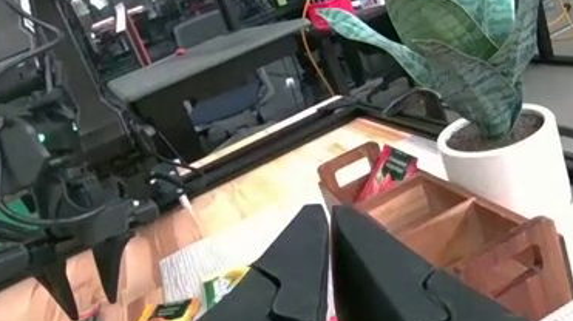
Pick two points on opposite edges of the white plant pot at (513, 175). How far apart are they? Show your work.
Actual size ≈ 8.7 cm
Edges: (452, 180), (563, 155)
Size in pixels = sqrt((563 - 452)^2 + (180 - 155)^2) = 114 px
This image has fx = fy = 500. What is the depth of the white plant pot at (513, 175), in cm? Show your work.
Distance = focal length * actual size / size in pixels = 500 * 8.7 / 114 = 38.2 cm
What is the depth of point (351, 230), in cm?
8.9
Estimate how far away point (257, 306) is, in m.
0.062
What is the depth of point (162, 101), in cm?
102.9
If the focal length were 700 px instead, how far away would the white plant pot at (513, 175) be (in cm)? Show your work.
Distance = focal length * actual size / size in pixels = 700 * 8.7 / 114 = 53.4 cm
